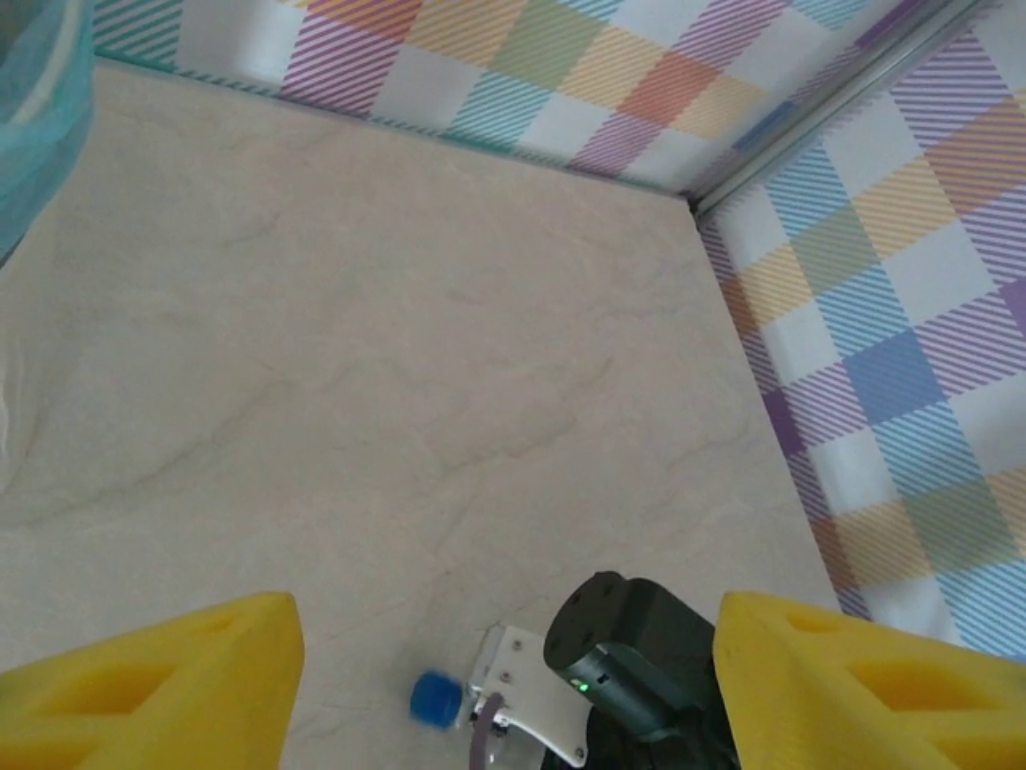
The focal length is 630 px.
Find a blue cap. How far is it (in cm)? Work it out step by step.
Location: (436, 697)
Endpoints: (412, 691), (459, 707)
Size in the image = √((459 - 412)² + (707 - 691)²) = 50 px
Physical size ≈ 3.3 cm
Depth = focal length · physical size / size in the image = 630 · 3.3 / 50 = 41.6 cm
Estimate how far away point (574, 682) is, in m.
0.29
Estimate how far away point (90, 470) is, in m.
0.37
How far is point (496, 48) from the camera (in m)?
0.59
